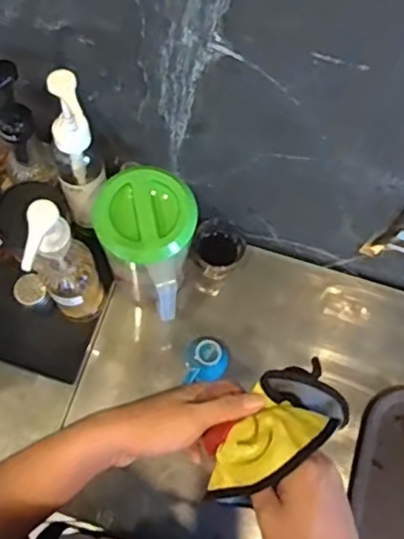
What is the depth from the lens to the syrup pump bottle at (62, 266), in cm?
74.3
